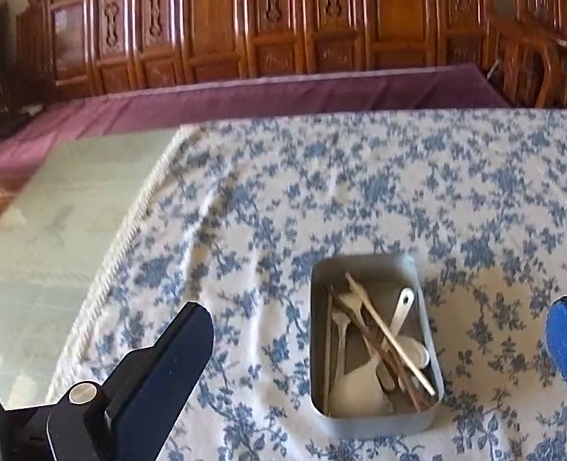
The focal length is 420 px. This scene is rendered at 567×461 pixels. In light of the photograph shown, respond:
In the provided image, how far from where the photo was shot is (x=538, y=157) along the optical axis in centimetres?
67.7

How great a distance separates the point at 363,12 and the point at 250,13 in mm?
419

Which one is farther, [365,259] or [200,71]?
[200,71]

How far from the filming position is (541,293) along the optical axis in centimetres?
45.2

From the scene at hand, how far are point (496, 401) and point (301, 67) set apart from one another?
1.355 m

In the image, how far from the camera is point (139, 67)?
5.096 ft

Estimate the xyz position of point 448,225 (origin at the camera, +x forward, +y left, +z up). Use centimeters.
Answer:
(58.0, -24.1, 0.5)

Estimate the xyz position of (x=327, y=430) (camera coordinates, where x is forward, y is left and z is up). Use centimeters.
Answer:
(36.9, -3.3, -19.3)

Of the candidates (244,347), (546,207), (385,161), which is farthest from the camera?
(385,161)

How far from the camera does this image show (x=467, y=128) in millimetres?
791

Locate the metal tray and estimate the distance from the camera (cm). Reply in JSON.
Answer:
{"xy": [375, 424], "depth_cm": 34.3}

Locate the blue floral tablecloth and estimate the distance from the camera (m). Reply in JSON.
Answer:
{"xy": [517, 214], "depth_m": 0.568}

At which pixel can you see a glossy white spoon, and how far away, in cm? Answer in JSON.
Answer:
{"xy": [358, 387], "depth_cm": 38.6}

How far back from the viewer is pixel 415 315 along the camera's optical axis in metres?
0.470

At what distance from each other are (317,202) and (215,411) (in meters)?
0.371

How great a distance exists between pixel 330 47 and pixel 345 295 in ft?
3.877

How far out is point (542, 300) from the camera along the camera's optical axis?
44.2cm

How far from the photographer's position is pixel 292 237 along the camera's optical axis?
610mm

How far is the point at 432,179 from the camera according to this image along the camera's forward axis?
66.8 centimetres

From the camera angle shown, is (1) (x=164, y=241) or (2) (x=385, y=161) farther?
(2) (x=385, y=161)
